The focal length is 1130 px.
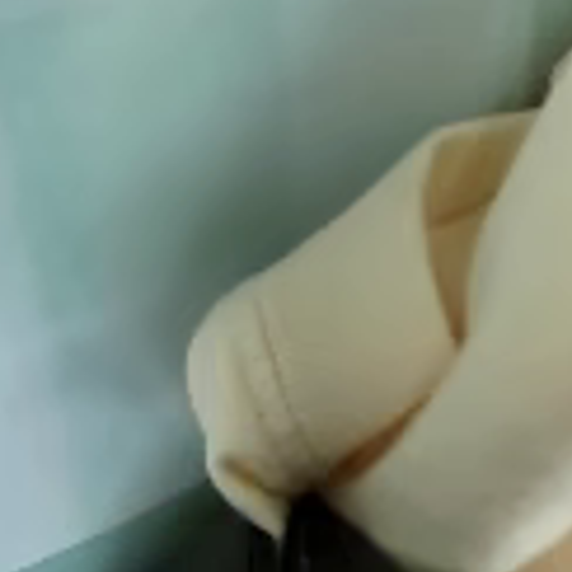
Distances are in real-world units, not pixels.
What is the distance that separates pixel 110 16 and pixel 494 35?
0.205 feet

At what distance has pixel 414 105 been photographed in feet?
0.548

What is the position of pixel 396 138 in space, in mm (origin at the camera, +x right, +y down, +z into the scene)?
(16, -22, 168)

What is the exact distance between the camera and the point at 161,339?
16.1 centimetres

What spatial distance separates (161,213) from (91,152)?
0.014 meters

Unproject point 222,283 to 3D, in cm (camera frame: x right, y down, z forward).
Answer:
(-0.9, 0.0, 16.2)

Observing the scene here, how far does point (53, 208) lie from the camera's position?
0.141m

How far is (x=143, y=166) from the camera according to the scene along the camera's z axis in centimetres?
14.6

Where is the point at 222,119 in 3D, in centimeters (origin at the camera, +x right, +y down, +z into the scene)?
(-0.8, -2.2, 14.9)

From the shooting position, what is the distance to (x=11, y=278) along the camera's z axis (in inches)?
5.61

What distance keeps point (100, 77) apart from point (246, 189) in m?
0.028

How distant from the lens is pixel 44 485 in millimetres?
161

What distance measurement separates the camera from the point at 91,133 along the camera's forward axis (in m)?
0.139

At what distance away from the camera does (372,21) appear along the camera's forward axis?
0.155 m

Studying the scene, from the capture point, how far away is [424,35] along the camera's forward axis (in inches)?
6.36

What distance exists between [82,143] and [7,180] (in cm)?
1.0
